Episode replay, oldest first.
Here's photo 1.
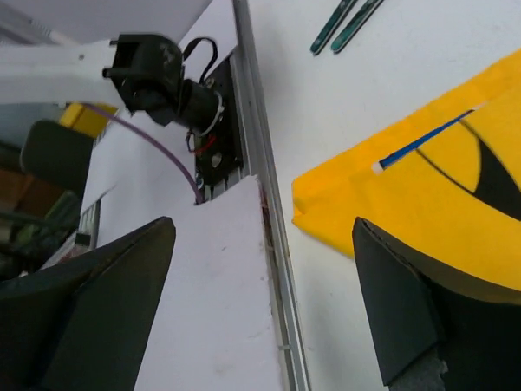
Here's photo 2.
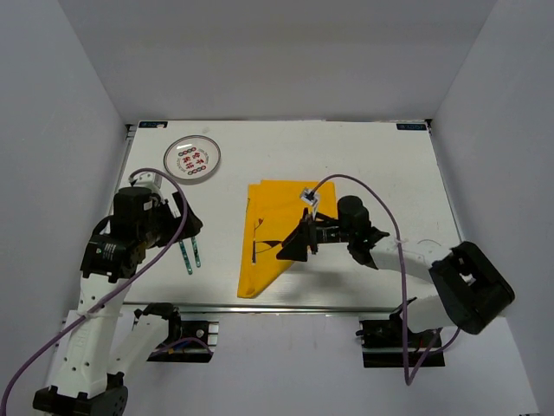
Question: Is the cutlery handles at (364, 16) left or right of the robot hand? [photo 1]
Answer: Right

